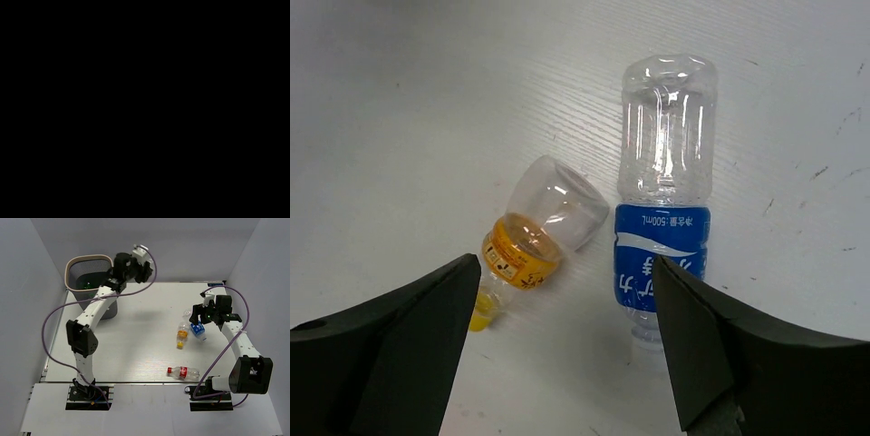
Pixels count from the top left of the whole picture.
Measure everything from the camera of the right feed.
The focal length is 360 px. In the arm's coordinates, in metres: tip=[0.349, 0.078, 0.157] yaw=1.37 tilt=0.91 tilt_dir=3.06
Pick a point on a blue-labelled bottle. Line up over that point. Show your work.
Blue-labelled bottle: at (664, 228)
Going straight down, the gripper lands at: (599, 246)
Error right in the image ~ 0.046 m
Error up in the image ~ 0.014 m
Image right, in the arm's axes = (cos(yaw), sin(yaw)) = (cos(1.37), sin(1.37)) = (0.199, 0.980)
Image up, in the arm's axes = (-sin(yaw), cos(yaw)) = (-0.980, 0.199)
Move = error right * image right + error up * image up = 0.046 * (0.199, 0.980) + 0.014 * (-0.980, 0.199) = (-0.005, 0.048) m
Goal = tip + move = (0.349, 0.078) + (-0.005, 0.048) = (0.344, 0.126) m
Length of the move = sqrt((-0.005)**2 + 0.048**2) = 0.048 m
Lined up before the move (within 0.02 m)? 0.048 >= 0.02, so no
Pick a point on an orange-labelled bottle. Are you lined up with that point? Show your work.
Orange-labelled bottle: at (530, 246)
Going straight down, the gripper lands at: (599, 246)
Error right in the image ~ -0.042 m
Error up in the image ~ 0.002 m
Image right, in the arm's axes = (cos(yaw), sin(yaw)) = (cos(1.37), sin(1.37)) = (0.199, 0.980)
Image up, in the arm's axes = (-sin(yaw), cos(yaw)) = (-0.980, 0.199)
Move = error right * image right + error up * image up = -0.042 * (0.199, 0.980) + 0.002 * (-0.980, 0.199) = (-0.010, -0.041) m
Goal = tip + move = (0.349, 0.078) + (-0.010, -0.041) = (0.339, 0.037) m
Length of the move = sqrt((-0.010)**2 + (-0.041)**2) = 0.042 m
Lined up (within 0.02 m)? 0.042 >= 0.02, so no
